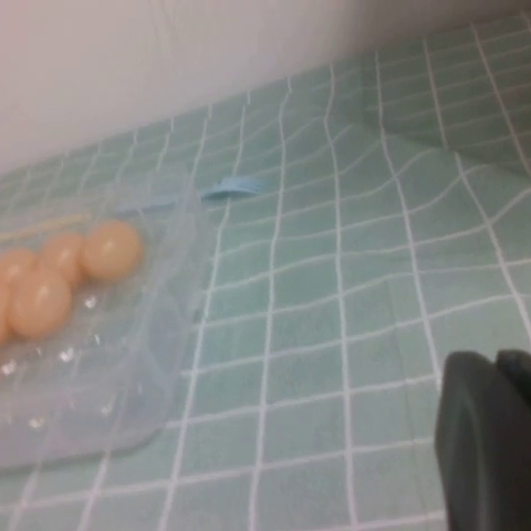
Q: Is the pale orange egg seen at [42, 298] too wide for a 3 cm grip?
A: yes
Q: Right or left: which way would the pale orange egg need to move to be horizontally centred in the frame?
A: right
